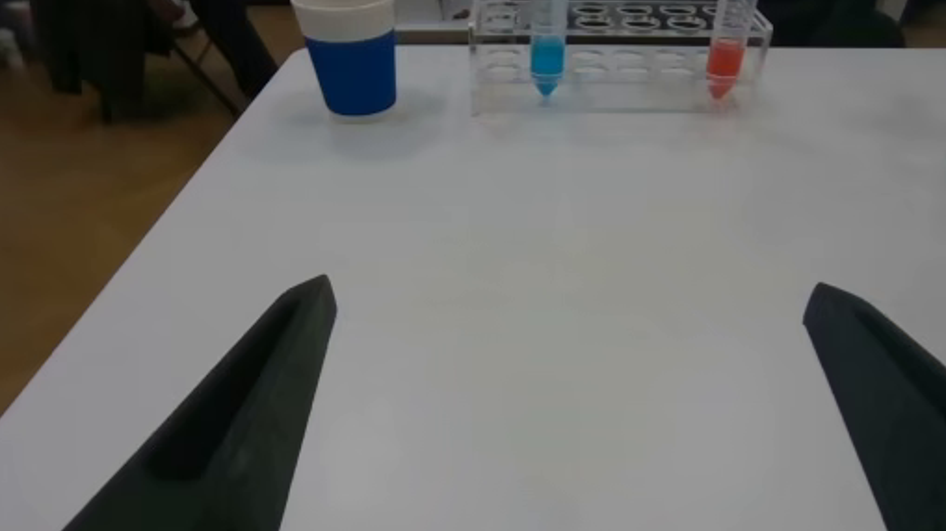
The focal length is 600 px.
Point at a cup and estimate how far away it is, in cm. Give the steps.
Location: (344, 17)
Endpoints: (311, 54), (394, 54)
Apparent size = 394 - 311 = 83 px
Real size: about 6.3 cm
Depth = focal length * real size / apparent size = 600 * 6.3 / 83 = 45.5 cm
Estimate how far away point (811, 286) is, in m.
0.345
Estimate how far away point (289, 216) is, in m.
0.394
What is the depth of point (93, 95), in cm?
227.0
